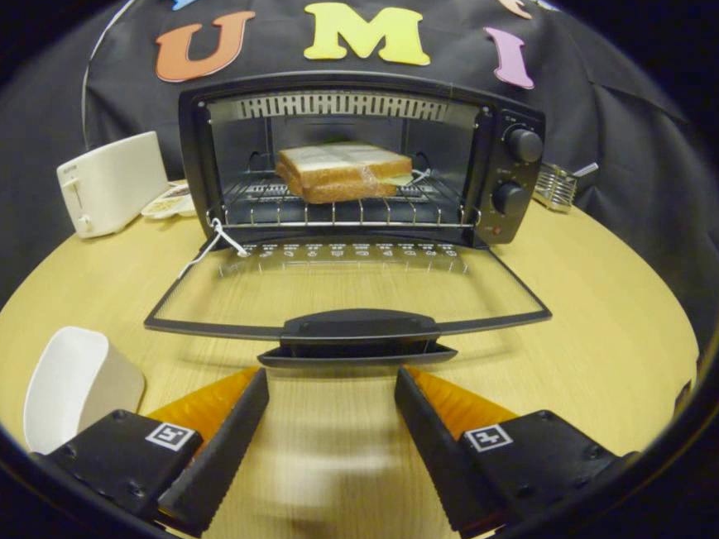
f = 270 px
What's the camera's distance to pixel (470, 417)? Measure in inches.
3.5 in

What's the depth of pixel (122, 350) in this frame? Measure in inches.
5.5 in

Depth check: which is nearer the camera, pixel (543, 354) or the small plate @ (169, 206)?
Pixel (543, 354)

So which is further, pixel (295, 349) or pixel (321, 158)?
Pixel (321, 158)

Depth to the black toaster oven @ (512, 122), please. Measure in inches.
6.9 in

Can you tell how far pixel (315, 212) is from the camera? Measure in inches.
9.2 in

